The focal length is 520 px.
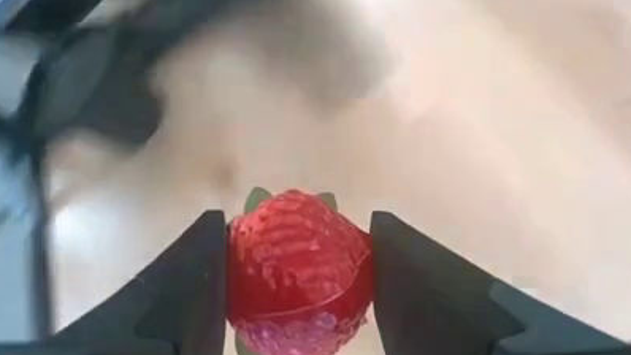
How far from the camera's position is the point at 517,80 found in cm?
37.3

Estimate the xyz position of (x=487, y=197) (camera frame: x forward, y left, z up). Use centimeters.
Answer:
(35.0, -11.1, -1.3)

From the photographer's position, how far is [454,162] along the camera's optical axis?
1.211ft

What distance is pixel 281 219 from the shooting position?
0.320ft

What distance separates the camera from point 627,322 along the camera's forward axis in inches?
11.52

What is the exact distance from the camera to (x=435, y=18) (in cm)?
42.5

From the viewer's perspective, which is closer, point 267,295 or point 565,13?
point 267,295

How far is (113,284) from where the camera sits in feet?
1.519

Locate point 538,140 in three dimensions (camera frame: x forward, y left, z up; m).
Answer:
(0.350, -0.144, 0.025)

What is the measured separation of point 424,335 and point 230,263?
3.6cm

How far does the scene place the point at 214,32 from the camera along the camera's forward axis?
1.792 feet

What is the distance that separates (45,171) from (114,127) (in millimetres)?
169

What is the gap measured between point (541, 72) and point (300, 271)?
328 millimetres

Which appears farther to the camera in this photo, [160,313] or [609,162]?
[609,162]

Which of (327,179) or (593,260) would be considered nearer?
(593,260)

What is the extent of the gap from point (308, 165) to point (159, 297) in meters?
0.356

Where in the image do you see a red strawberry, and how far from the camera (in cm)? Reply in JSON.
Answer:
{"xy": [298, 276], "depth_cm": 9.4}

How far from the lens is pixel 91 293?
0.471 m
